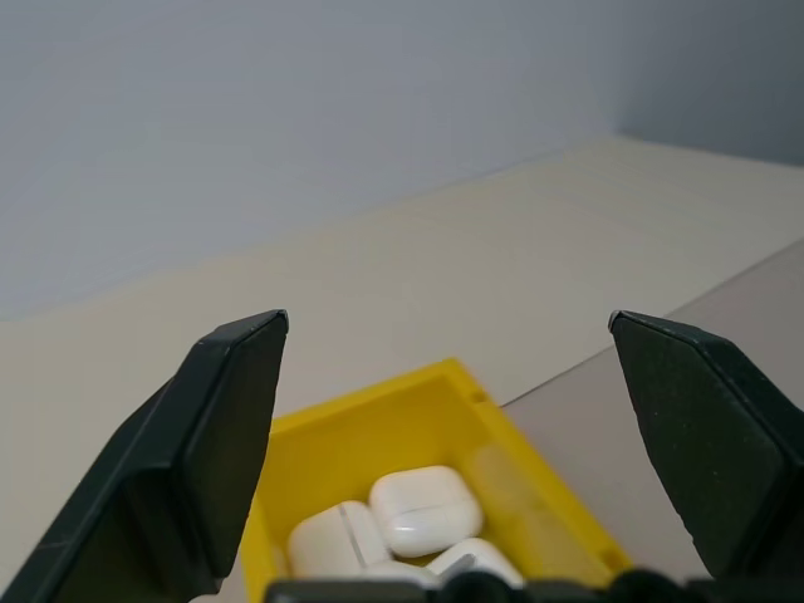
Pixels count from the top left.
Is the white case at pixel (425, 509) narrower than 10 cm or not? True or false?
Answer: True.
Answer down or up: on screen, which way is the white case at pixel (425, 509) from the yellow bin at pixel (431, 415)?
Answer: Down.
